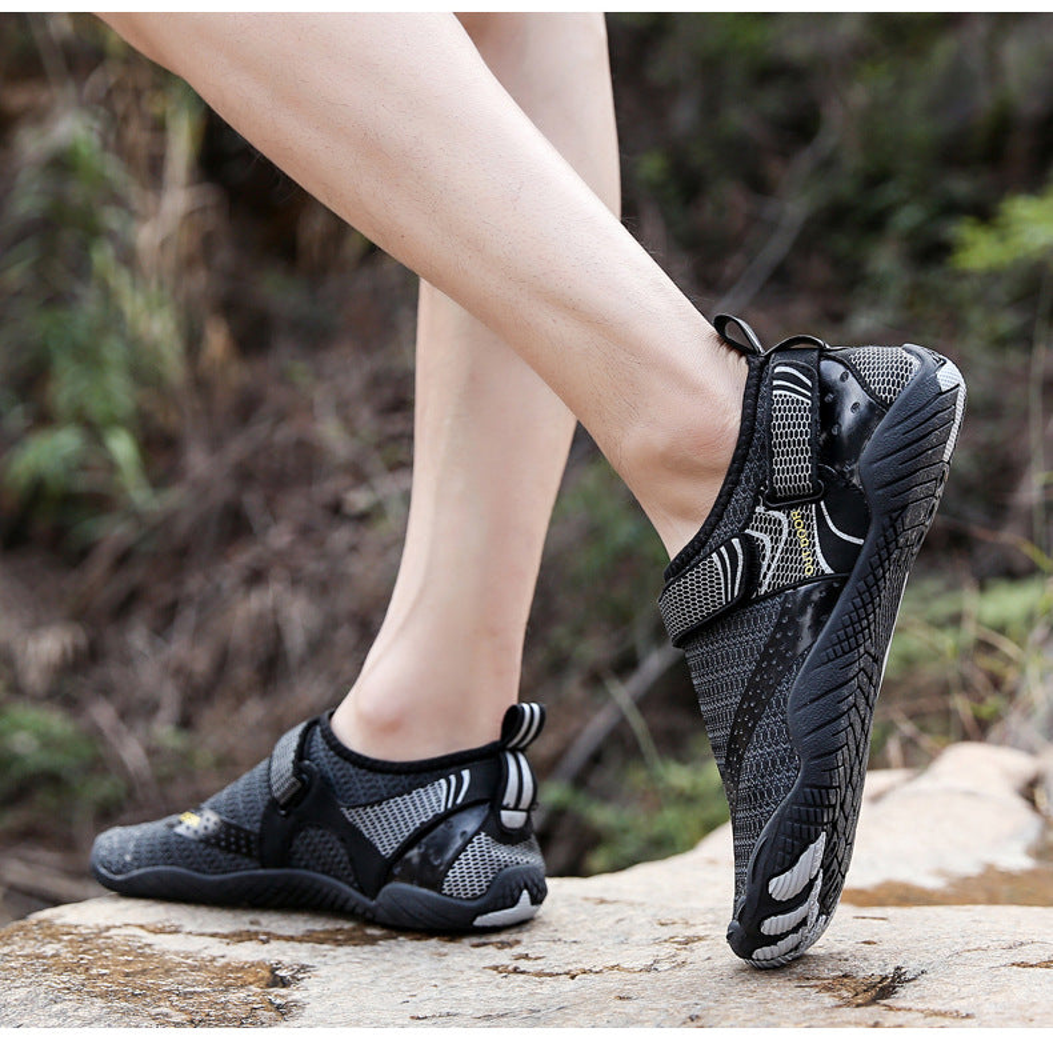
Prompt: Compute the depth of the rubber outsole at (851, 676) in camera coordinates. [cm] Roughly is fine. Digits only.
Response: 73

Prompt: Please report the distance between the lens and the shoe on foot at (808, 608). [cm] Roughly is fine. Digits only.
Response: 75

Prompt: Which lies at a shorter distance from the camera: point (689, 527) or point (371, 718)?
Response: point (689, 527)

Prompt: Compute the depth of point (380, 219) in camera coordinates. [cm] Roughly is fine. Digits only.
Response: 75

